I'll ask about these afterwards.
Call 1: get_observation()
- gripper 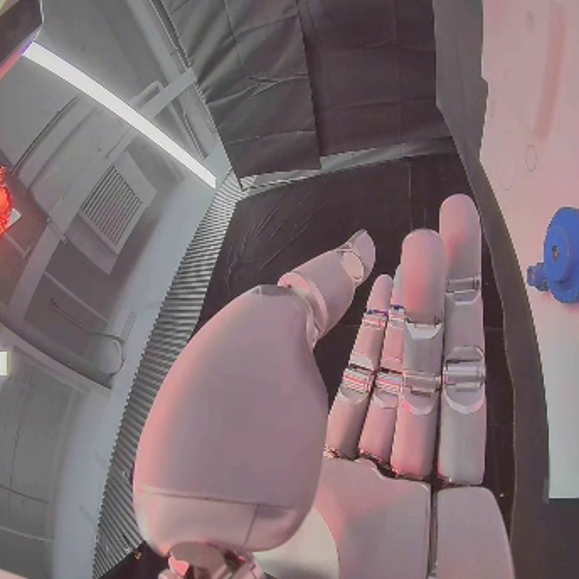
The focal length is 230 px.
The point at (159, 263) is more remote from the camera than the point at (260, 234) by 0.4 m.
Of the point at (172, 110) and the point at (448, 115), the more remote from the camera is the point at (172, 110).
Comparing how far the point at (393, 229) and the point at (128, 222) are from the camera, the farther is the point at (128, 222).
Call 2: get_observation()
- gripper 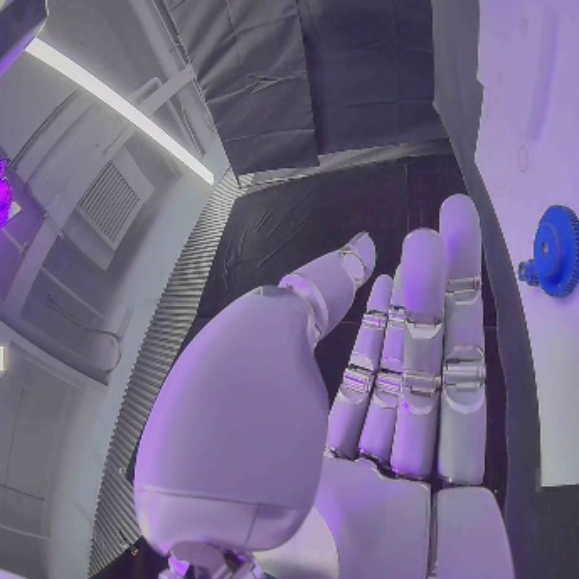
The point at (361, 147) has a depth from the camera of 1.2 m.
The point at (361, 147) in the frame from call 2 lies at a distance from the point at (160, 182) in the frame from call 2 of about 2.0 m.
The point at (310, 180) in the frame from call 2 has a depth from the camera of 1.3 m.
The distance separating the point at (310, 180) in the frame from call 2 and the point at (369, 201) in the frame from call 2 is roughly 0.4 m.
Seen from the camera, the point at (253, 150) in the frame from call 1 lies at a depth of 1.3 m.
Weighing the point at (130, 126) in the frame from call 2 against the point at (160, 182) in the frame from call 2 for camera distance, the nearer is the point at (130, 126) in the frame from call 2.
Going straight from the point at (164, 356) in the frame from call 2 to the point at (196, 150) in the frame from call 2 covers 2.1 m.
